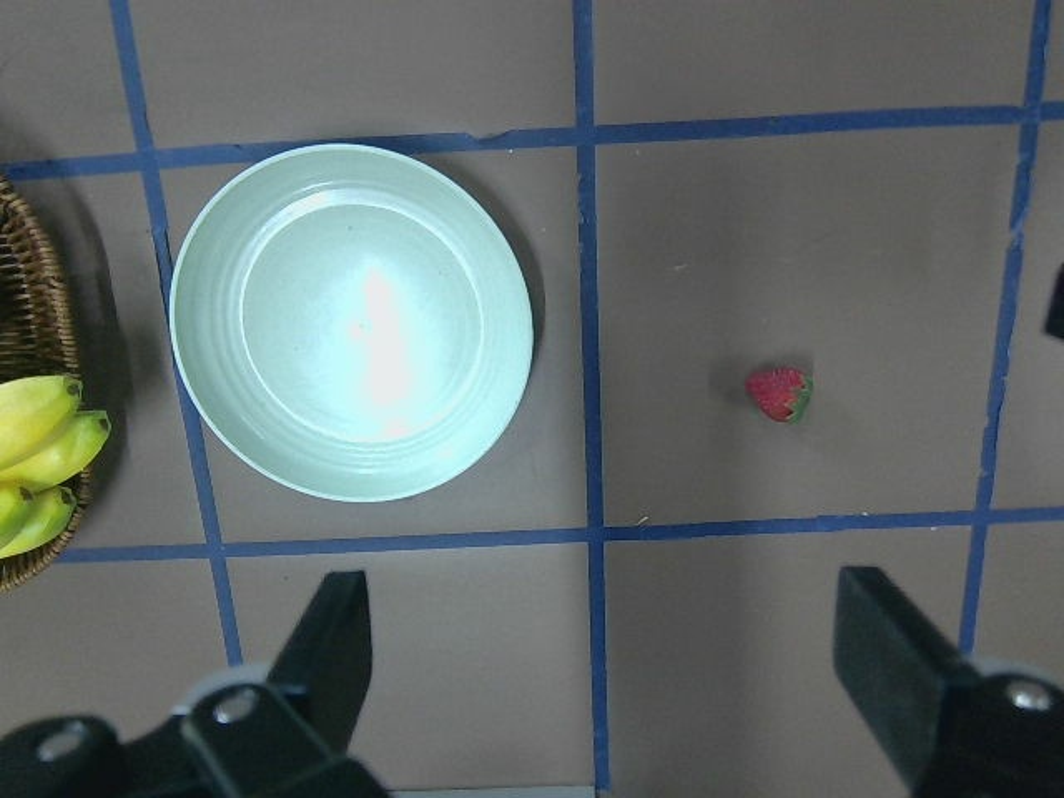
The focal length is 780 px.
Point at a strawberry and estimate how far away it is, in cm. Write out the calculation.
Position in the image: (782, 391)
Opposite edges: (748, 376), (805, 404)
Size in the image = sqrt((805 - 748)^2 + (404 - 376)^2) = 64 px
Real size ≈ 3.7 cm
Depth = focal length * real size / size in the image = 780 * 3.7 / 64 = 45.1 cm
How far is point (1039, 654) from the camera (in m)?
0.51
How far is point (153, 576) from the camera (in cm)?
49.4
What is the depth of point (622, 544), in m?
0.49
